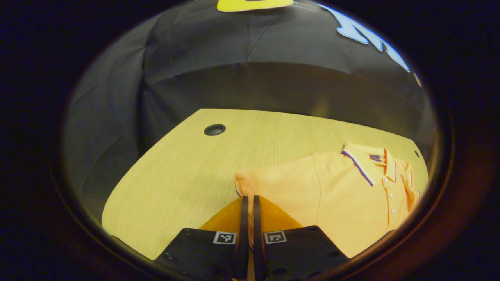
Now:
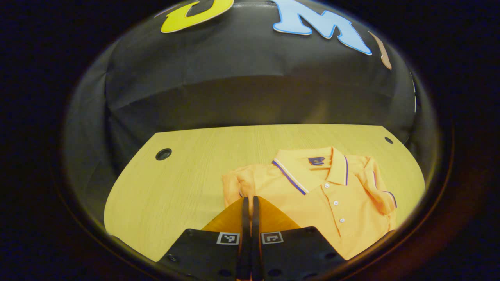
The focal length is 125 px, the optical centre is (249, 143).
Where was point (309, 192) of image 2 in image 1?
[375, 184]
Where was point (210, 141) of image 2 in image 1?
[272, 124]
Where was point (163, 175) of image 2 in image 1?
[214, 153]
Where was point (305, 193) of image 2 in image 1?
[372, 185]
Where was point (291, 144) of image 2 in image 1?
[351, 140]
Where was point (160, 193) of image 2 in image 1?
[210, 175]
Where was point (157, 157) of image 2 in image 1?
[206, 132]
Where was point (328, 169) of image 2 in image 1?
[384, 166]
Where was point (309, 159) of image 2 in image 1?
[370, 155]
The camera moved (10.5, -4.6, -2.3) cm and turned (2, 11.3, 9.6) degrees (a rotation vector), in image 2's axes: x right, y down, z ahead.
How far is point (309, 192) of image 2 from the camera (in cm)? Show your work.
Same point in image 1: (375, 184)
Lens distortion: too large to triangulate
Depth ≈ 19.6 cm
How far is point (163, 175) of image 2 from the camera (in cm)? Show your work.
Same point in image 1: (214, 153)
Lens distortion: too large to triangulate
Depth ≈ 25.2 cm
